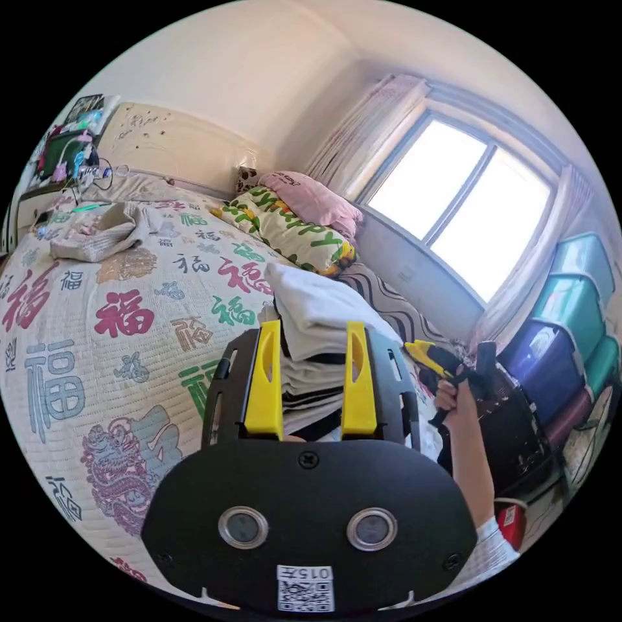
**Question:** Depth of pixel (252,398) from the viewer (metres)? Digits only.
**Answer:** 0.070

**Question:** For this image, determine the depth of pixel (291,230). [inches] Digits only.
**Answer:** 39.2

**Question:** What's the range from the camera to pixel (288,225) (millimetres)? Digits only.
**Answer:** 1012

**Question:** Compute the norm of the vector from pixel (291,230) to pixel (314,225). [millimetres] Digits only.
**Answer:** 159

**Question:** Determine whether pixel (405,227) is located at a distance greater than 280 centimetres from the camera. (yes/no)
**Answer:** no

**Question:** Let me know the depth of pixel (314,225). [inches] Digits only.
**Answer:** 41.2

